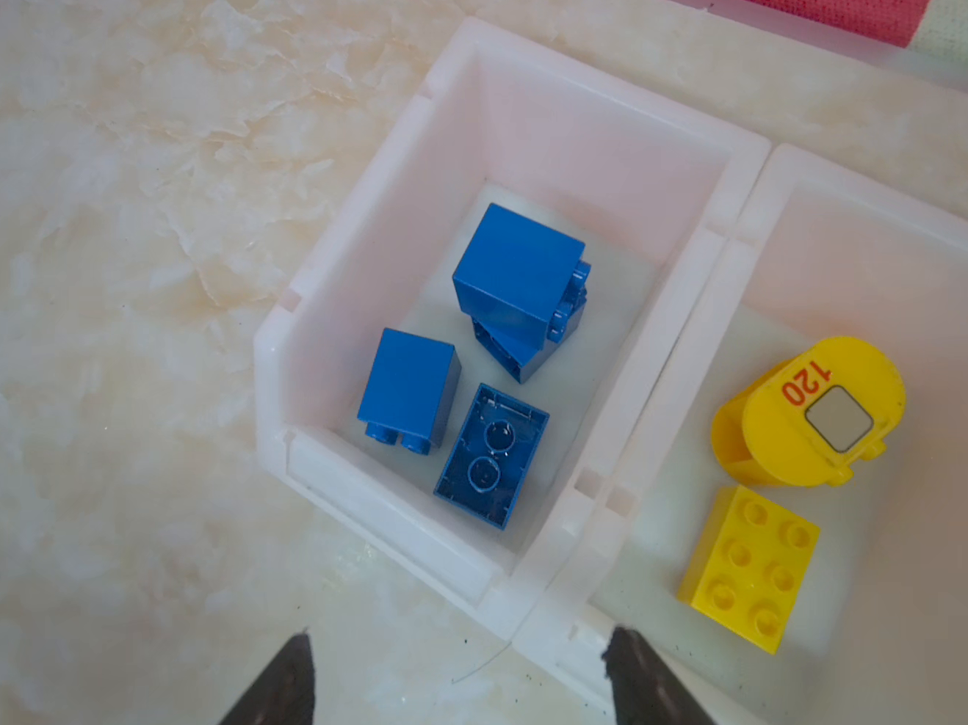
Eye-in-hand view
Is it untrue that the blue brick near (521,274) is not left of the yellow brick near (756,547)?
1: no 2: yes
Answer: 2: yes
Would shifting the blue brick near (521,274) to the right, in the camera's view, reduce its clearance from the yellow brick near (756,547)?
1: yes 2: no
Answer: 1: yes
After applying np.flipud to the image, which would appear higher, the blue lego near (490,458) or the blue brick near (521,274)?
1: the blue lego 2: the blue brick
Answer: 1: the blue lego
